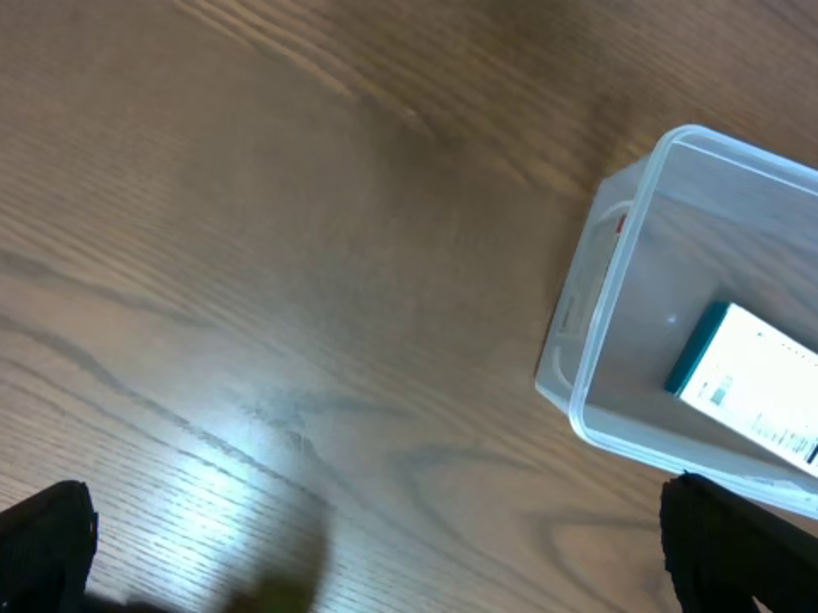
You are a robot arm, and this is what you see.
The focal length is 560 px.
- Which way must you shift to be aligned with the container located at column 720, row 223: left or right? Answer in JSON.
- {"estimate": "right"}
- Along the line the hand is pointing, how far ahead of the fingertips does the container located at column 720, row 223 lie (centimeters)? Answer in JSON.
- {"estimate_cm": 32}
